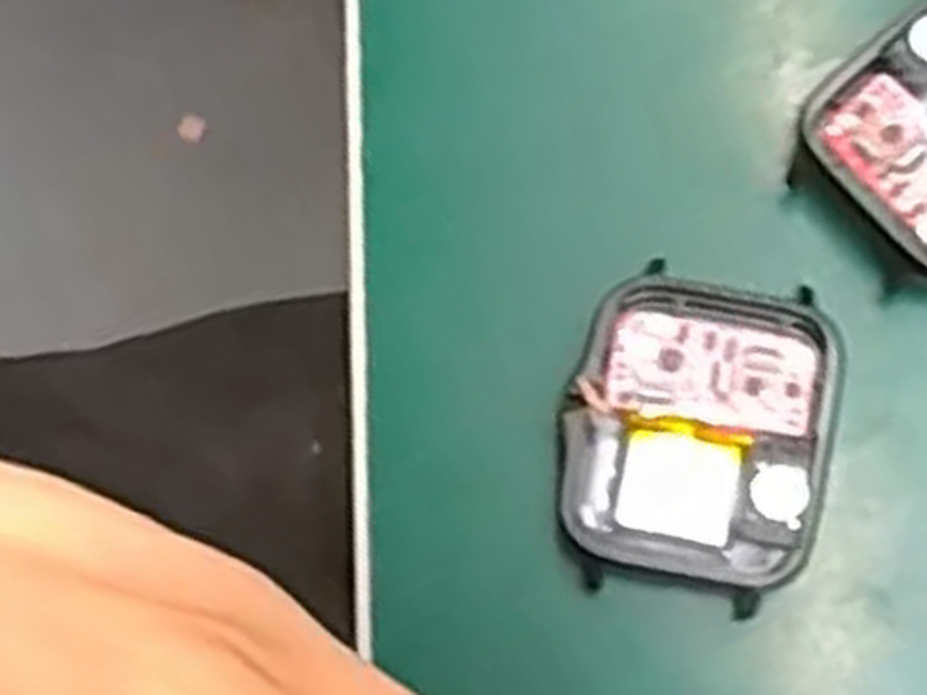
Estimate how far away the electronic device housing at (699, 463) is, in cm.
21.4
